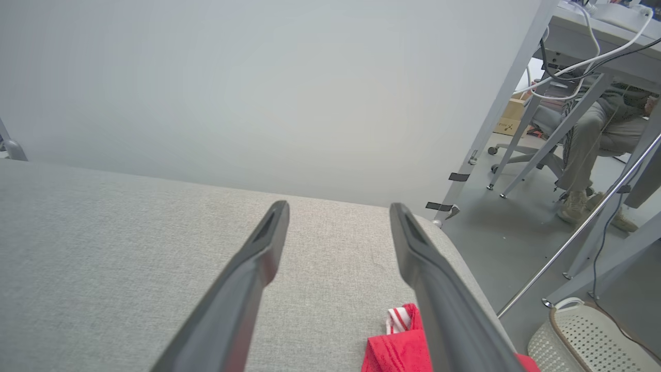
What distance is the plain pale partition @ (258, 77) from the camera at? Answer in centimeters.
Close to 51.5 cm.
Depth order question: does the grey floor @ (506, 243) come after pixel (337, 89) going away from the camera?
Yes.
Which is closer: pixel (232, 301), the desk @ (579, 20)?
Pixel (232, 301) is closest.
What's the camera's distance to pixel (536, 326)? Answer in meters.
Looks like 0.897 m.
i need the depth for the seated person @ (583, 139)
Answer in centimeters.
About 122.9 cm.
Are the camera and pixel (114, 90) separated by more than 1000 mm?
No.
